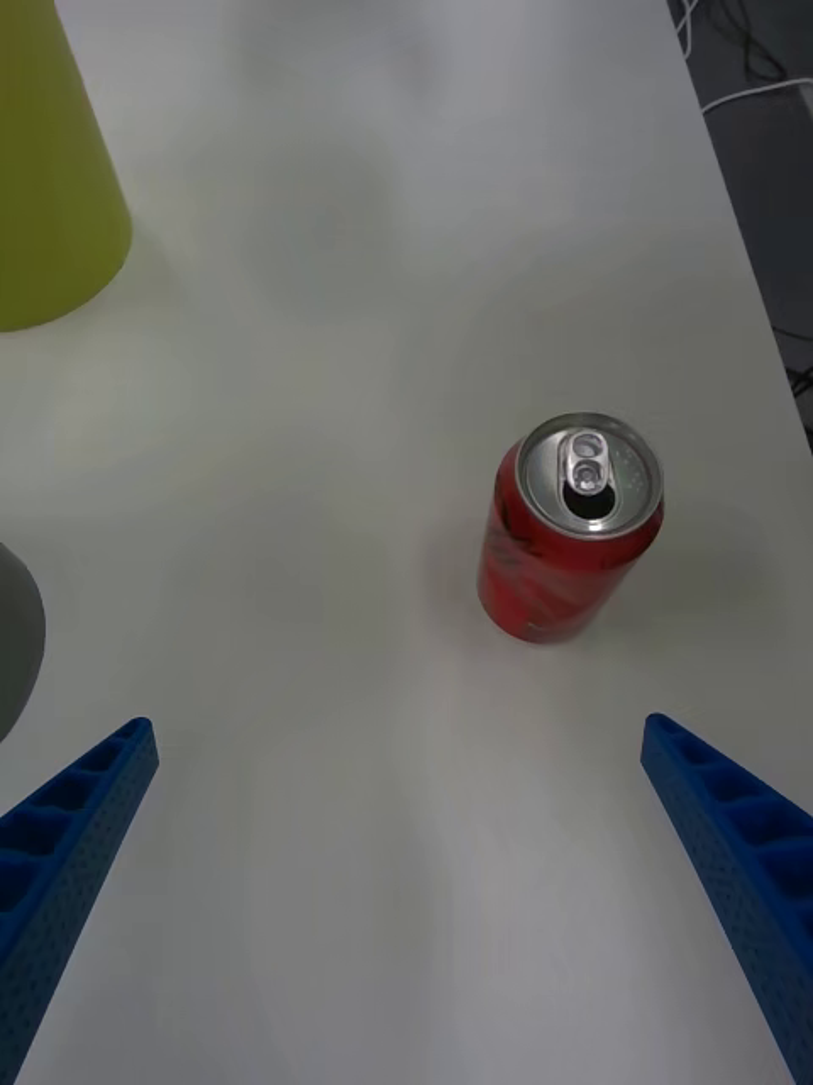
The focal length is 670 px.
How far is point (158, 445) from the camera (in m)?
0.406
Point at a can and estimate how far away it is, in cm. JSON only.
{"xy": [563, 517], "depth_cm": 24.4}
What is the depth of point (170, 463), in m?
0.401
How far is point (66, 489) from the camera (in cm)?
39.6
